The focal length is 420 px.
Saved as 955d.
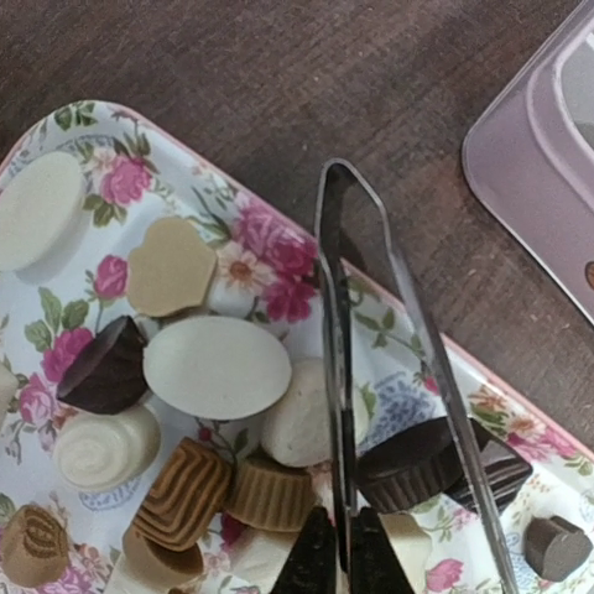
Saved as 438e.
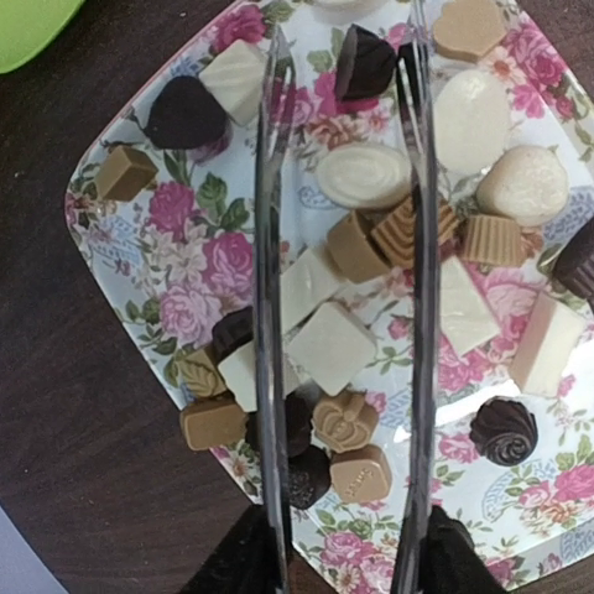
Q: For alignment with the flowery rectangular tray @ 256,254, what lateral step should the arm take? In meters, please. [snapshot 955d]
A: left: 0.026
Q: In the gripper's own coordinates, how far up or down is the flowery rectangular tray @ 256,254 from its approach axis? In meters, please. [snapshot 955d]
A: up: 0.052
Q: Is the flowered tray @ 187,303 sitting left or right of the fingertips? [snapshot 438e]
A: left
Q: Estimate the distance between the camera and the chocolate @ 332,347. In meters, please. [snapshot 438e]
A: 0.155
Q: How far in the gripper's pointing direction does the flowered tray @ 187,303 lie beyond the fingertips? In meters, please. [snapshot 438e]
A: 0.105
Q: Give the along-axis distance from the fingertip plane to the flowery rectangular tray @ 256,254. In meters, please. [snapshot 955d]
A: 0.053
